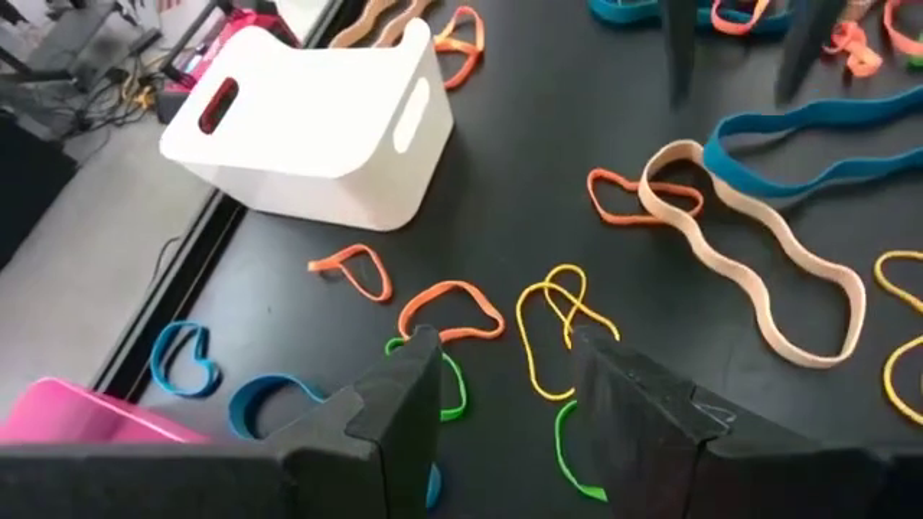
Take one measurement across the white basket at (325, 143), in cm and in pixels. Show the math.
Real span ≈ 22.4 cm
Edges: (161, 137), (452, 122)
Span in pixels = √((452 - 161)² + (137 - 122)²) = 291 px
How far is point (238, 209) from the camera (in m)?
0.417
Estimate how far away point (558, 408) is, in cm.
26.1
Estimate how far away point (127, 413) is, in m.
0.273
